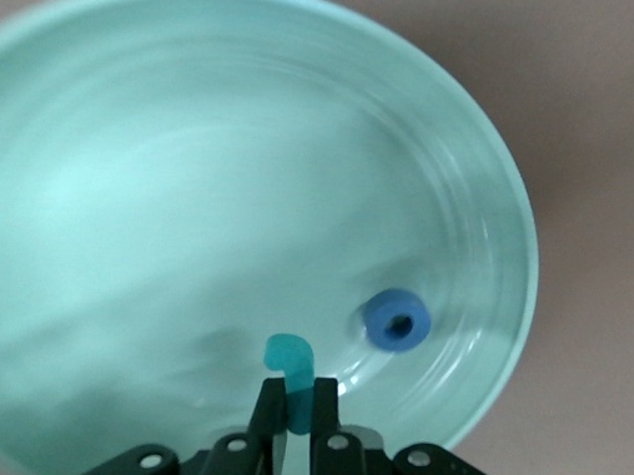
In the real scene, point [603, 339] and the green plate located at [75, 105] are separated by twenty-two centimetres, point to point.
From the lens, the green plate located at [75, 105] is about thirteen centimetres away.
Point [603, 339] is at a depth of twenty centimetres.
Depth-wise, of point [5, 313] and point [496, 446], the nearer is point [5, 313].
Of the two, point [308, 145] and point [630, 297], the farther is point [630, 297].
The estimated depth of point [574, 312] from the camera is twenty centimetres.
Point [496, 446] and point [630, 297] sit about nine centimetres from each other.
In this image, the depth of point [199, 360] is roughly eighteen centimetres.
